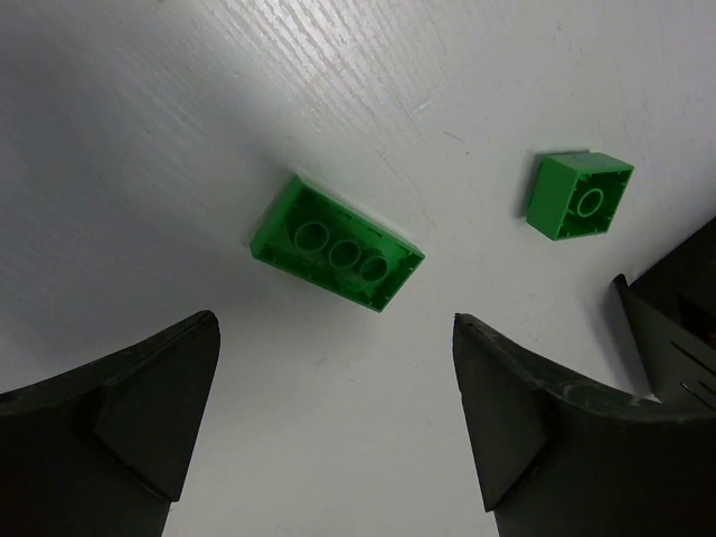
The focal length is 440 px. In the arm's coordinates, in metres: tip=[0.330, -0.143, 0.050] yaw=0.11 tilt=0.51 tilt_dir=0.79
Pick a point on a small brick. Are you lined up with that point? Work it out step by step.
Small brick: pixel (580, 198)
Where the gripper would land: (310, 283)
Gap right in the image ≈ 0.115 m
Gap up in the image ≈ 0.021 m
Image right, in the arm's axes = (cos(yaw), sin(yaw)) = (cos(0.11), sin(0.11)) = (0.994, 0.110)
Image up, in the arm's axes = (-sin(yaw), cos(yaw)) = (-0.110, 0.994)
Move = gap right × image right + gap up × image up = 0.115 × (0.994, 0.110) + 0.021 × (-0.110, 0.994) = (0.112, 0.034) m
New position = tip + move = (0.330, -0.143) + (0.112, 0.034) = (0.442, -0.109) m
Distance to move = √(0.112² + 0.034²) = 0.117 m
Lined up (within 0.02 m)? 0.117 ≥ 0.02, so no
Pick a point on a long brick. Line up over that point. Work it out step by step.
Long brick: pixel (336, 248)
Where the gripper would land: (310, 283)
Gap right in the image ≈ 0.013 m
Gap up in the image ≈ 0.011 m
Image right, in the arm's axes = (cos(yaw), sin(yaw)) = (cos(0.11), sin(0.11)) = (0.994, 0.110)
Image up, in the arm's axes = (-sin(yaw), cos(yaw)) = (-0.110, 0.994)
Move = gap right × image right + gap up × image up = 0.013 × (0.994, 0.110) + 0.011 × (-0.110, 0.994) = (0.012, 0.012) m
New position = tip + move = (0.330, -0.143) + (0.012, 0.012) = (0.342, -0.131) m
Distance to move = √(0.012² + 0.012²) = 0.017 m
Already lined up (within 0.02 m)? 0.017 < 0.02, so yes
